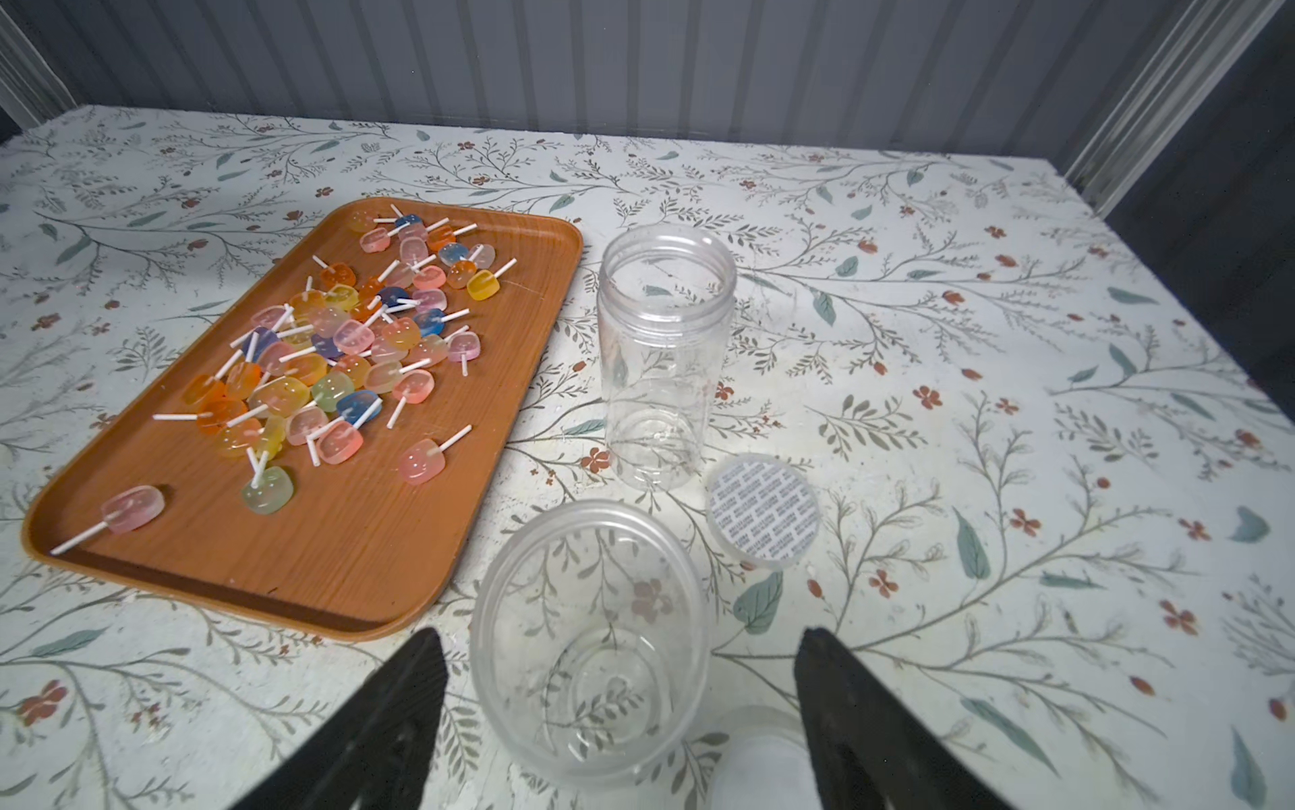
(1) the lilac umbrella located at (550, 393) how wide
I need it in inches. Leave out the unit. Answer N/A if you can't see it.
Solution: N/A
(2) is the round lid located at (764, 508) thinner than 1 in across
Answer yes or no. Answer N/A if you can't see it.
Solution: no
